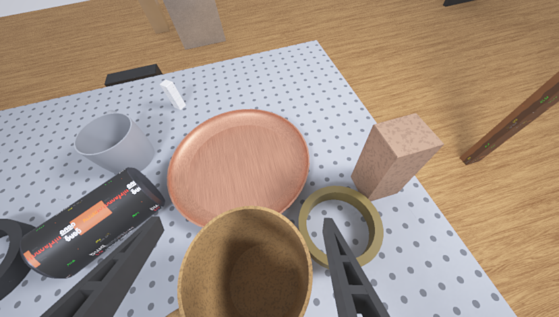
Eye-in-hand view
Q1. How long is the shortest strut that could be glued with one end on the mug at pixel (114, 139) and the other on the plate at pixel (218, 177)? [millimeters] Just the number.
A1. 42

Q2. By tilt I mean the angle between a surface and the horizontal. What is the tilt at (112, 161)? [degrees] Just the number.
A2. 89

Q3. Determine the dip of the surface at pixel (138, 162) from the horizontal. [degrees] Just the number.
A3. 84

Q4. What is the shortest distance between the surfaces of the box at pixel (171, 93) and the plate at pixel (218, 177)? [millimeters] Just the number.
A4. 78

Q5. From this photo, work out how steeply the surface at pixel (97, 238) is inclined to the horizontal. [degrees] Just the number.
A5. 68

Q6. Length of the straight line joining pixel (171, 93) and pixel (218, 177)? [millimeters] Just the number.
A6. 180

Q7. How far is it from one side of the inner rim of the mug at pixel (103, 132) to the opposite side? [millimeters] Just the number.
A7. 72

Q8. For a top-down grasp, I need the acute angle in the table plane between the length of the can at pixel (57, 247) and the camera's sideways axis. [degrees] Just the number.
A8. 44

